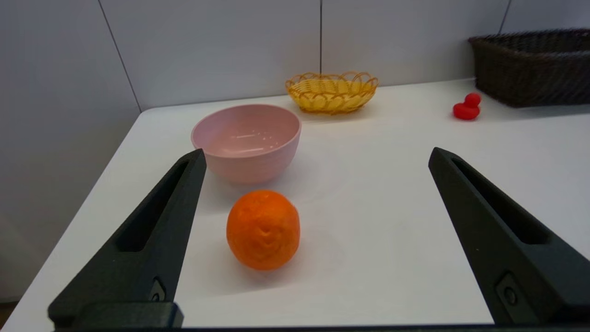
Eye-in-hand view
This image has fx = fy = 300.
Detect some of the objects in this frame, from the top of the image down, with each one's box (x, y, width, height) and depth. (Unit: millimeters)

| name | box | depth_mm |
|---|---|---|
| dark brown wicker basket | [469, 29, 121, 78] | 506 |
| yellow woven basket | [285, 71, 93, 44] | 627 |
| red rubber duck | [453, 93, 28, 27] | 541 |
| pink bowl | [191, 104, 110, 80] | 467 |
| orange fruit | [226, 190, 74, 80] | 271 |

